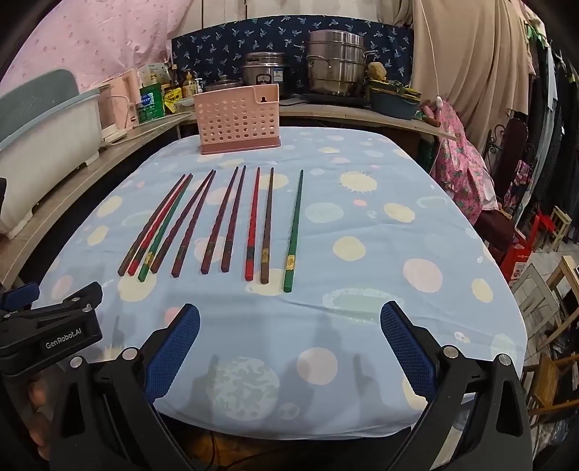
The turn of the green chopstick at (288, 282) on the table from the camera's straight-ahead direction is 6°.
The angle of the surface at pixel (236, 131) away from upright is 1°.
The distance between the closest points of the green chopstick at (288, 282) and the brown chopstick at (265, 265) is 1.4 centimeters.
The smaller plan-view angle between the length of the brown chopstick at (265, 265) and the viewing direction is 1°.
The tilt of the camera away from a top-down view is 49°.
